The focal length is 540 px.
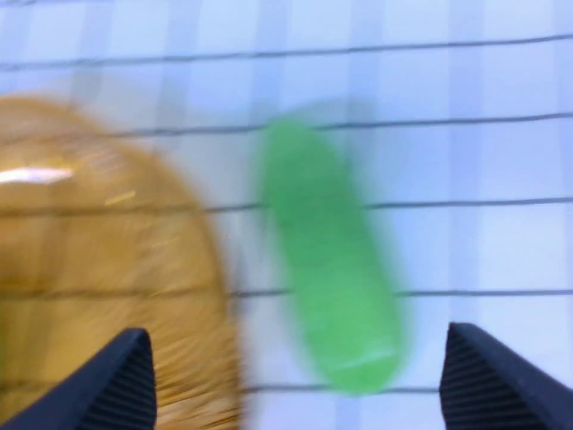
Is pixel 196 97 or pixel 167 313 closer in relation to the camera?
pixel 167 313

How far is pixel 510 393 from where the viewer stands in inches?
3.41

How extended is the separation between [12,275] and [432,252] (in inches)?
7.65

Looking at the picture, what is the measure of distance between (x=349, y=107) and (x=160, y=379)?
15.3cm

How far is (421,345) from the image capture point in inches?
9.10

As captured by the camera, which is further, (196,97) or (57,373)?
(196,97)

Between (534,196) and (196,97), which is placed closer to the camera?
(534,196)

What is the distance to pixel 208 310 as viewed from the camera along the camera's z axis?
237 millimetres

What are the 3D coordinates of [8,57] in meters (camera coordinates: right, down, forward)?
(-0.148, -0.084, 0.289)

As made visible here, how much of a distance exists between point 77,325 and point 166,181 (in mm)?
81

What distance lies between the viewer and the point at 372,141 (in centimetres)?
25.8

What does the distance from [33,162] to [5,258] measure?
52mm

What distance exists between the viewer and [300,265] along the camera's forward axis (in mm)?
220

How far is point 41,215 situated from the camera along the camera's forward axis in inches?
9.86

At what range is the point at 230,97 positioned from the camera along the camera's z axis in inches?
10.67

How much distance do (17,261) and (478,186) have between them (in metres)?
0.22

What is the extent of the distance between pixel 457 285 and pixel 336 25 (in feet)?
0.46

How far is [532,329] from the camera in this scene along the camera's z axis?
0.23m

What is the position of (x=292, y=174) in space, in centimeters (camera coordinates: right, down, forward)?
(0.3, -1.8, 24.1)

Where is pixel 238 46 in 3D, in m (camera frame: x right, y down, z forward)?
(-0.025, -0.086, 0.279)

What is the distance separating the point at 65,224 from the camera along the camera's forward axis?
25.1 cm
